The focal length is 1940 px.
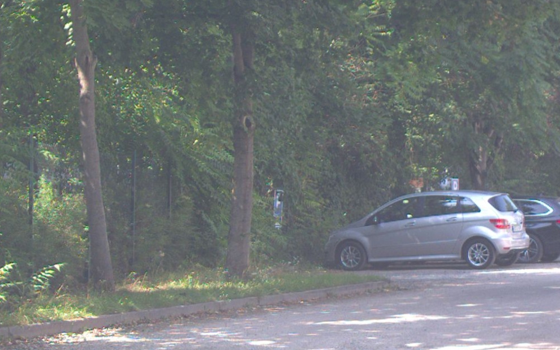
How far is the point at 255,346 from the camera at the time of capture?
18036 millimetres

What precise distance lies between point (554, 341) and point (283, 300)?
685 centimetres

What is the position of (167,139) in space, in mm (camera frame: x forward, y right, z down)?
(32728, -1902, -598)

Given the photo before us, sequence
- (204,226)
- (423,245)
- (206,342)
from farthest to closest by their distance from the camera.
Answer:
(423,245) > (204,226) > (206,342)

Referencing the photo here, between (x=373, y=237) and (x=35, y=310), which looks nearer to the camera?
(x=35, y=310)

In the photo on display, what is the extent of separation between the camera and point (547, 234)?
41319 mm

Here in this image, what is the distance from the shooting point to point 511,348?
1759cm

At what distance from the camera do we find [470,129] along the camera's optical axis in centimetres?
4472

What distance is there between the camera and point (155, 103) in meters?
34.0

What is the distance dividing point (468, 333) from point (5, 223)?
20.3ft

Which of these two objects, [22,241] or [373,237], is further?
[373,237]

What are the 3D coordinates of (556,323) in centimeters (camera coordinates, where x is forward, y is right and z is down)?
(2050, 291, 155)

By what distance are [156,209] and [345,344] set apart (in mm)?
12755

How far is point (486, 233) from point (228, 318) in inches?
706

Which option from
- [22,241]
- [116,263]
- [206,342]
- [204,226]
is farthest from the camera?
[204,226]

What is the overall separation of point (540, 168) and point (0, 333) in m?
40.4

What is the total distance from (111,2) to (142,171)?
12.5m

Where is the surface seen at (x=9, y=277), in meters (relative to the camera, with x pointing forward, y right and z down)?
(19.19, -2.69, 1.02)

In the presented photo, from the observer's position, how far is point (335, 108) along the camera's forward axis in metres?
39.3

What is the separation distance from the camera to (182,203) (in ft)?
109

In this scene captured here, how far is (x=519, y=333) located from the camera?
18961 millimetres

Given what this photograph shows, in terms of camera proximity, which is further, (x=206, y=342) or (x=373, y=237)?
(x=373, y=237)

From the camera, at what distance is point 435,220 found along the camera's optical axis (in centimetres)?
3957
